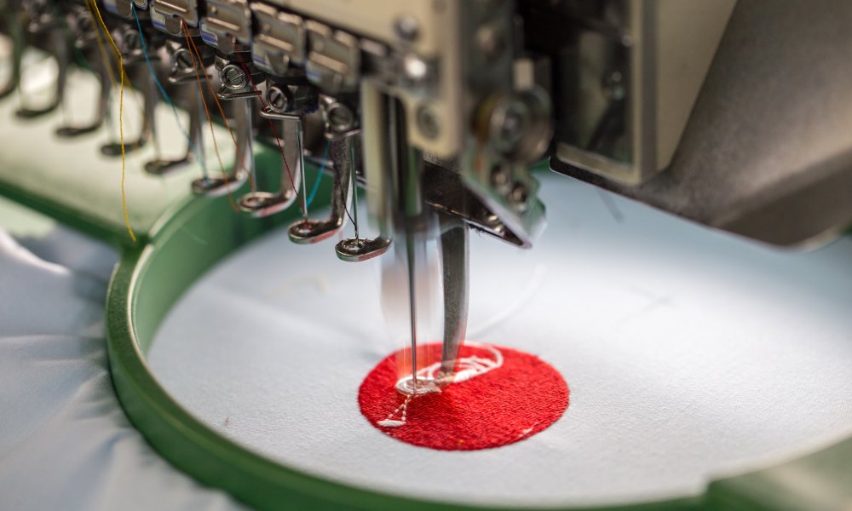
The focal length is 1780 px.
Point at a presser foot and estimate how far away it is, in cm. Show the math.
Position in the image: (265, 203)
Endpoints: (239, 205), (295, 200)
Apparent size = √((295 − 239)² + (205 − 200)²) = 56 px
Actual size ≈ 1.2 cm
Distance = focal length × actual size ÷ apparent size = 1780 × 1.2 ÷ 56 = 38.1 cm
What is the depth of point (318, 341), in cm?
39.5
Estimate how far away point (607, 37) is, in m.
0.316
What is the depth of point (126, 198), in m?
0.439
